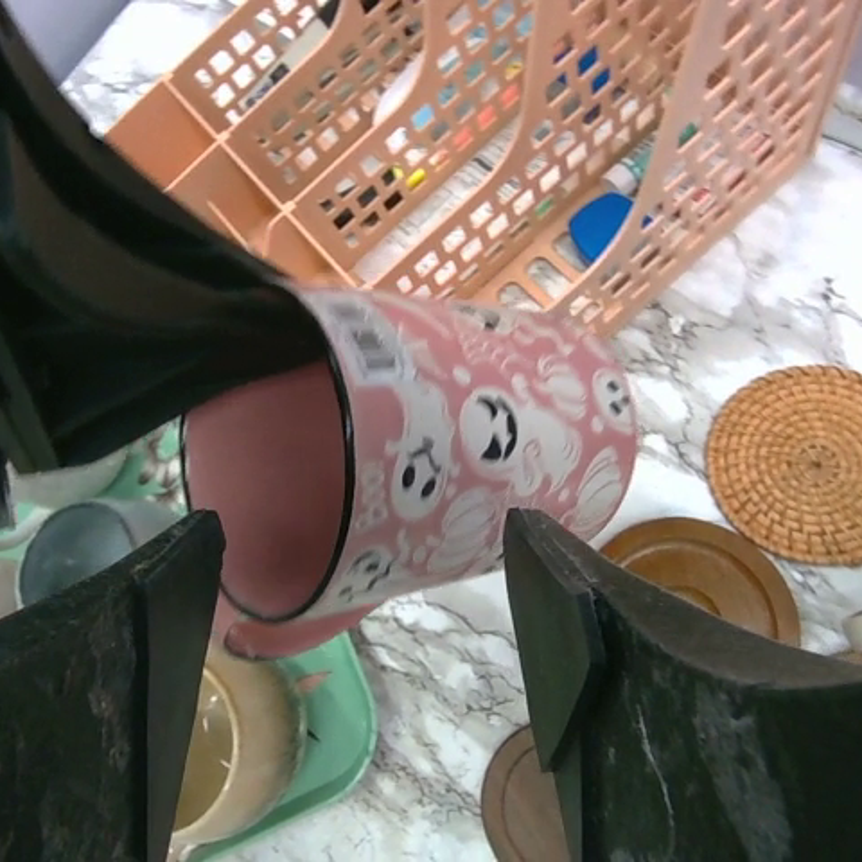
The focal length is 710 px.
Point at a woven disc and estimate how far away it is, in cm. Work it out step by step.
Pixel: (819, 457)
Edges: (822, 367), (822, 562)
Apparent span = 562 - 367 = 195 px
Actual span ≈ 10.5 cm
Depth = focal length * actual span / apparent span = 710 * 10.5 / 195 = 38.2 cm
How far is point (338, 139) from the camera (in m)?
0.507
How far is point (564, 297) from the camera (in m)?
0.345
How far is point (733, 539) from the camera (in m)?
0.363
